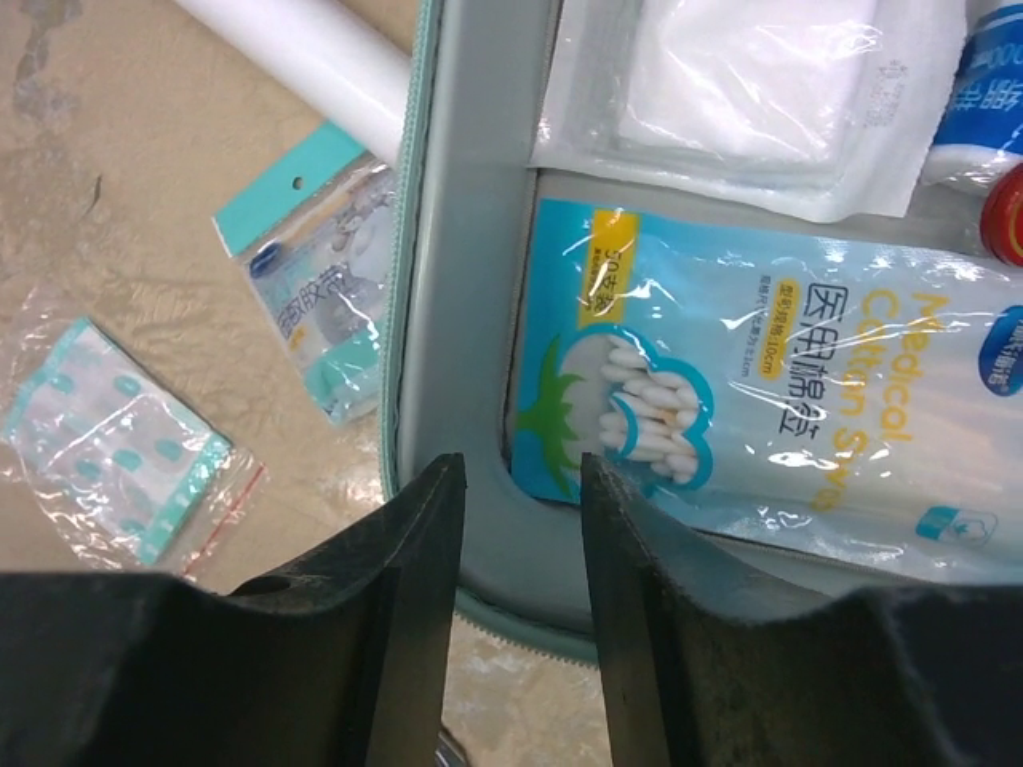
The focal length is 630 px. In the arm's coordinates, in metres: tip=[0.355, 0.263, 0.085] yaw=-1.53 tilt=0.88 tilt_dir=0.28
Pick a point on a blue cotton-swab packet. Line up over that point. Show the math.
Blue cotton-swab packet: at (768, 432)
Going straight down, the gripper lands at: (562, 446)
Gap right in the picture ≈ 0.059 m
Gap up in the picture ≈ 0.007 m
Picture right, in the arm's axes = (cos(yaw), sin(yaw)) = (cos(-1.53), sin(-1.53)) = (0.041, -0.999)
Picture up, in the arm's axes = (-sin(yaw), cos(yaw)) = (0.999, 0.041)
Move = gap right × picture right + gap up × picture up = 0.059 × (0.041, -0.999) + 0.007 × (0.999, 0.041) = (0.009, -0.059) m
Target = tip + move = (0.355, 0.263) + (0.009, -0.059) = (0.364, 0.204) m
Distance to move = √(0.009² + (-0.059)²) = 0.060 m
Lined up before moving (within 0.02 m)? 0.060 ≥ 0.02, so no
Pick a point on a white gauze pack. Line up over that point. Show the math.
White gauze pack: at (736, 96)
Going straight down, the gripper lands at: (562, 446)
Gap right in the picture ≈ 0.050 m
Gap up in the picture ≈ 0.101 m
Picture right, in the arm's axes = (cos(yaw), sin(yaw)) = (cos(-1.53), sin(-1.53)) = (0.041, -0.999)
Picture up, in the arm's axes = (-sin(yaw), cos(yaw)) = (0.999, 0.041)
Move = gap right × picture right + gap up × picture up = 0.050 × (0.041, -0.999) + 0.101 × (0.999, 0.041) = (0.103, -0.046) m
Target = tip + move = (0.355, 0.263) + (0.103, -0.046) = (0.458, 0.217) m
Distance to move = √(0.103² + (-0.046)²) = 0.113 m
Lined up before moving (within 0.02 m)? 0.113 ≥ 0.02, so no
